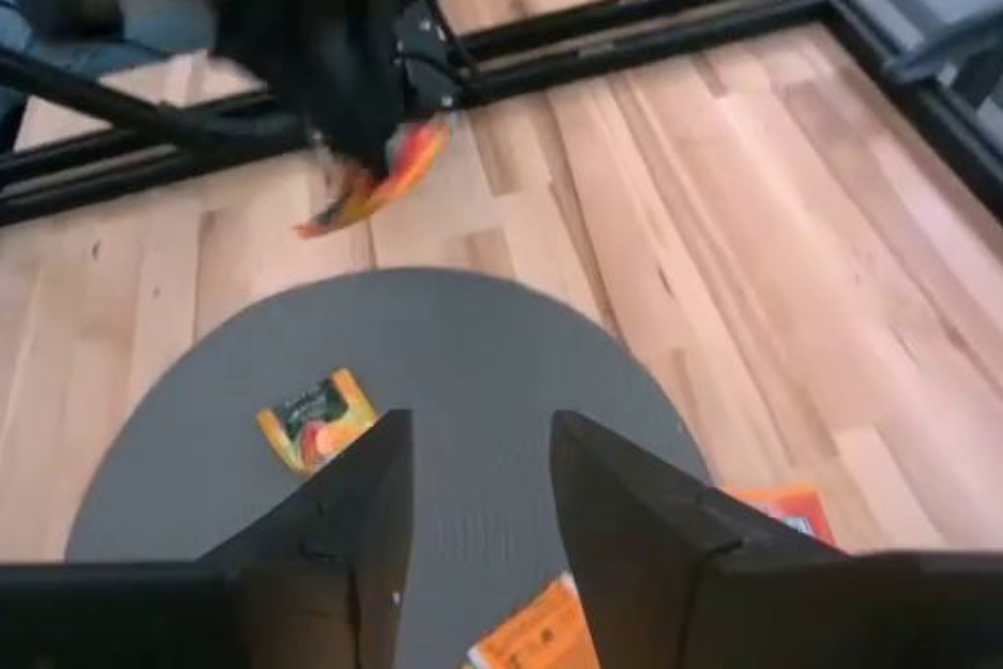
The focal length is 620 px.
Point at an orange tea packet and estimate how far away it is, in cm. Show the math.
Pixel: (317, 421)
Edge pixels: (276, 449), (363, 393)
Span in the image = √((363 − 276)² + (449 − 393)²) = 103 px
Actual span ≈ 6.2 cm
Depth = focal length × actual span / span in the image = 620 × 6.2 / 103 = 37.3 cm
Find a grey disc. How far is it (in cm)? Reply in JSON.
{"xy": [469, 353], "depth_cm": 38.8}
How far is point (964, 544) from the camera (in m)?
0.293
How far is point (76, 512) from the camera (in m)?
0.378
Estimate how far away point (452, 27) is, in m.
0.566
